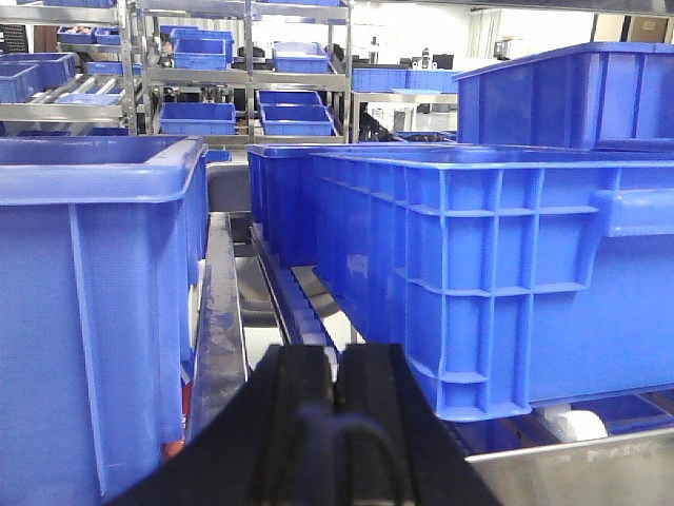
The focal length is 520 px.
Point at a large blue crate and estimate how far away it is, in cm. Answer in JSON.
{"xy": [576, 95], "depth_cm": 83.8}
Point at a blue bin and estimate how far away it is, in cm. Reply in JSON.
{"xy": [480, 260], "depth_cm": 30.6}
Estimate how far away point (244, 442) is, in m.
0.079
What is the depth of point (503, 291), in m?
0.310
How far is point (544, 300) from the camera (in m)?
0.322
